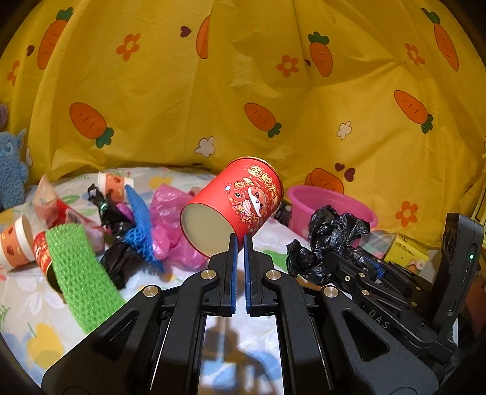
Is the red paper cup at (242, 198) a place that the pink plastic bag at (164, 231) reaches by moving closer to the camera or farther from the camera?
Answer: closer
In the wrist camera image, does the pink plastic bag at (164, 231) need to be moved right or left to be at the red paper cup?
Answer: right
Can you confirm whether the red paper cup is wider than 9 centimetres? (Y/N)
Answer: N
